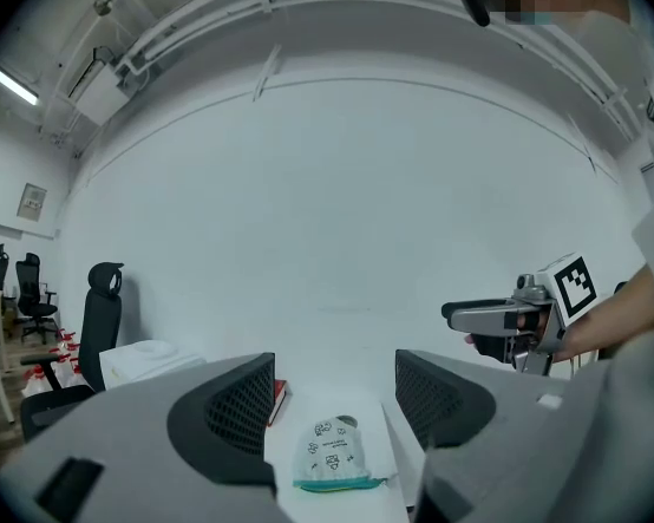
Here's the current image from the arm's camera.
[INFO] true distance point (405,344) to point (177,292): 905 mm
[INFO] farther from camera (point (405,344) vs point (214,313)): point (214,313)
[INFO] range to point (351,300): 544 mm
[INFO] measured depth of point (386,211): 565 mm
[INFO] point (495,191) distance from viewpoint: 516 mm
